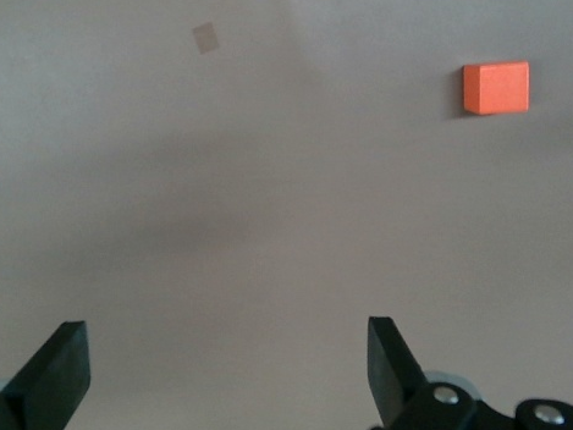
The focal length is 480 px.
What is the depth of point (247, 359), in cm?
60.3
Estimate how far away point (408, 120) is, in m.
0.532
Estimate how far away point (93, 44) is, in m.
0.538
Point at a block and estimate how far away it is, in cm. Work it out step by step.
Position in the image: (494, 87)
Opposite edges: (496, 62), (496, 112)
Apparent size = 112 - 62 = 50 px
Physical size ≈ 5.0 cm
Depth = focal length * physical size / apparent size = 480 * 5.0 / 50 = 48.0 cm
